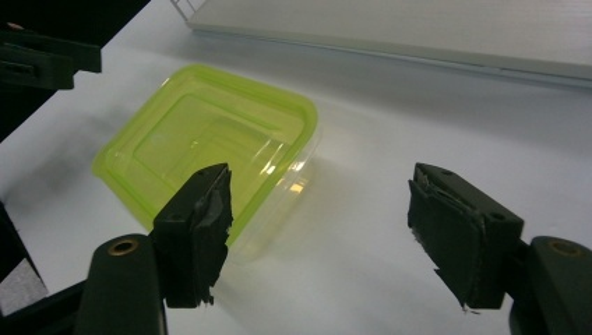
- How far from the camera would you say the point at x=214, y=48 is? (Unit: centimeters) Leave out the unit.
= 33.9
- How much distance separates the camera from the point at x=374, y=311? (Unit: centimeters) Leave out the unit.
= 15.2
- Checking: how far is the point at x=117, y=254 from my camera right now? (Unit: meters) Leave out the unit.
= 0.065
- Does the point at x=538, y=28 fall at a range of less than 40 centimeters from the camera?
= yep
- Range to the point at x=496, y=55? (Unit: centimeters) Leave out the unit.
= 18.2
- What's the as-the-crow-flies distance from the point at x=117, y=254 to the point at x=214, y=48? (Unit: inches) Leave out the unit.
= 12.5
